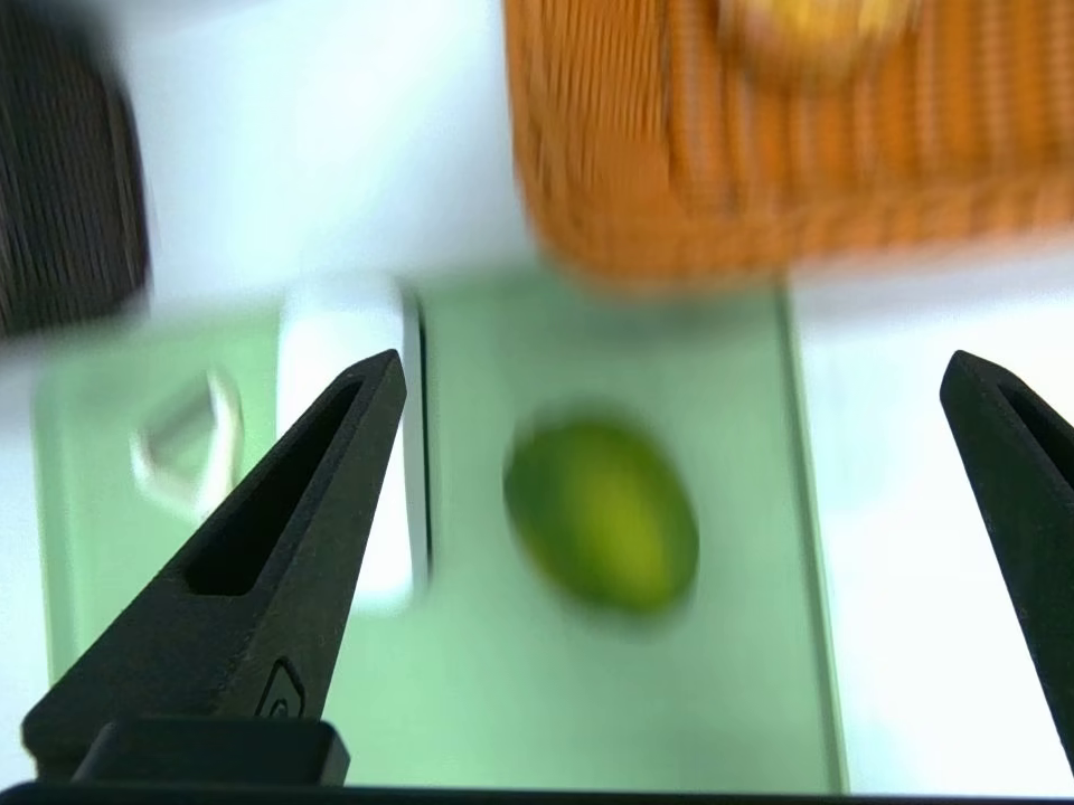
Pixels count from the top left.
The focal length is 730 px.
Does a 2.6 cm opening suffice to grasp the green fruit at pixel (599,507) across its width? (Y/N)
N.

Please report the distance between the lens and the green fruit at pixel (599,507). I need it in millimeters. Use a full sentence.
The camera sees the green fruit at pixel (599,507) at a depth of 249 mm.

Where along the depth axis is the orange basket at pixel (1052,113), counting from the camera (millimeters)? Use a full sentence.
Measured from the camera, the orange basket at pixel (1052,113) is 267 mm away.

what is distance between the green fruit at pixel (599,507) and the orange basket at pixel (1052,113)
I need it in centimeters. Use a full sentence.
The green fruit at pixel (599,507) and the orange basket at pixel (1052,113) sit about 22.2 cm from each other.

